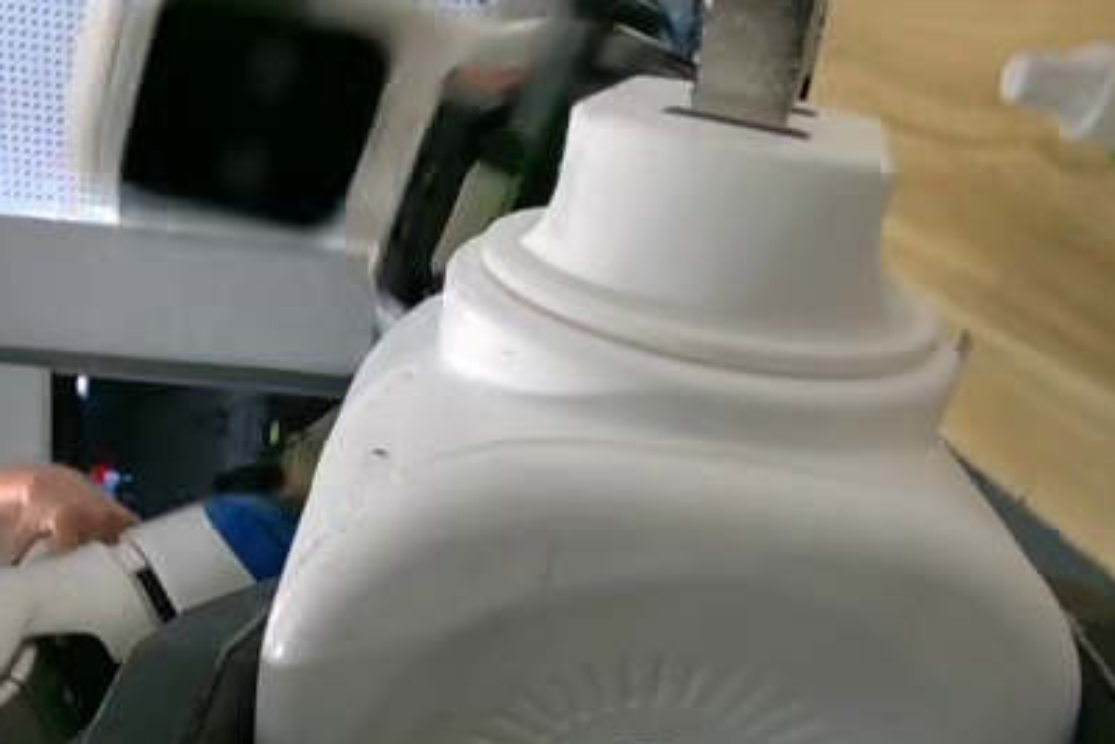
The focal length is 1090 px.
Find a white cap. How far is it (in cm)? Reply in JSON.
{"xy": [1110, 93], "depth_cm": 30.1}
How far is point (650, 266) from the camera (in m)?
0.07
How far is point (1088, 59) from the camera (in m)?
0.30
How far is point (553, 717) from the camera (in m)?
0.07
